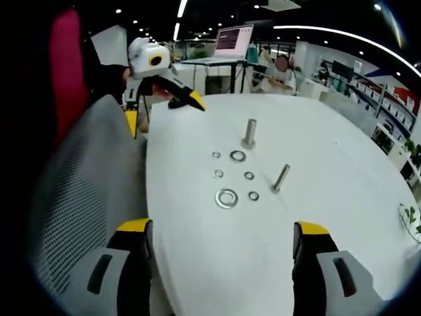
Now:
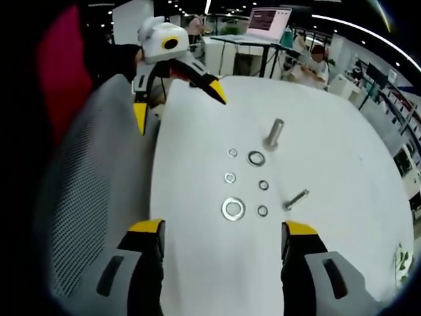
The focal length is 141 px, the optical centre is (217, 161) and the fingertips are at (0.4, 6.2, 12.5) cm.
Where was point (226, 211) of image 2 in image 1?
[220, 201]
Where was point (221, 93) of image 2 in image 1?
[200, 102]
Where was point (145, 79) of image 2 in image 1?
[134, 92]
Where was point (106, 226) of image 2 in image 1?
[103, 225]
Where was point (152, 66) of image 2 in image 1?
[139, 81]
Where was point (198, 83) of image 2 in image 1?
[179, 96]
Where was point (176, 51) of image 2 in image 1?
[160, 68]
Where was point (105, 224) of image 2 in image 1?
[102, 223]
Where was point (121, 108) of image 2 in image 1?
[111, 124]
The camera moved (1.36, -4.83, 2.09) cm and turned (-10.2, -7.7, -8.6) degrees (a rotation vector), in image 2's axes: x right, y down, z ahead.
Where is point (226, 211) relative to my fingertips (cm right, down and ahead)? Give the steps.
Same point in image 1: (220, 201)
Lens distortion: small
Corrected for the turn = (220, 201) rotated by (10.2, 7.7, 8.6) degrees = (235, 177)
Shift in y = 177 - 211 = -34 px
Pixels from centre = 177 - 161 = 16 px
Depth = (focal length * move down - pixels from centre * move ahead) / shift = (141 * (-4.83) - 16 * 2.09) / (-34) = (-681.03 - 33.44) / (-34) = -714.47 / (-34) = 21.0 cm
Right of the camera: about 1.5 cm
Down from the camera: about 7.8 cm
From the fingertips = (right, down, depth) - fingertips = (1.5, 7.8, 21.0) - (0.4, 6.2, 12.5) = (1.1, 1.6, 8.5) cm
Between the fingers? no
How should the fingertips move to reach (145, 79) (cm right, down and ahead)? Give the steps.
Same point in image 1: (134, 92)
Lens distortion: large, but it has little effect on this depth
Corrected for the turn = (134, 92) rotated by (10.2, 7.7, 8.6) degrees = (163, 52)
Shift in y = 52 - 79 = -27 px
Pixels from centre = 52 - 161 = -109 px
Depth = (focal length * move down - pixels from centre * move ahead) / shift = (141 * (-4.83) - (-109) * 2.09) / (-27) = (-681.03 - (-227.81)) / (-27) = -453.22 / (-27) = 16.8 cm
Right of the camera: about -10.9 cm
Down from the camera: about -12.6 cm
From the fingertips = (right, down, depth) - fingertips = (-10.9, -12.6, 16.8) - (0.4, 6.2, 12.5) = (-11.3, -18.8, 4.3) cm
Between the fingers? no
